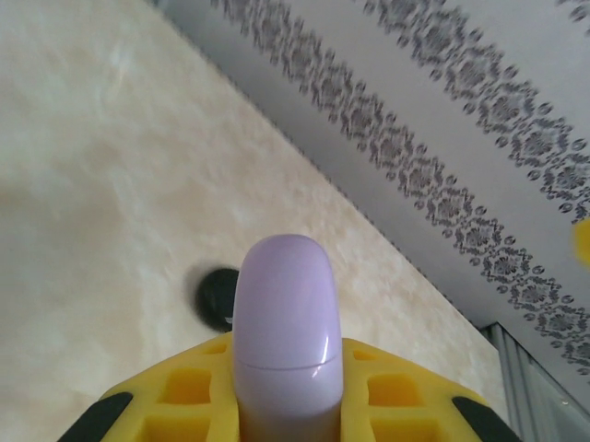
estimated width of the lid at (286,308) (centimeters): 1.9
depth to the lid at (286,308) (centimeters): 6.3
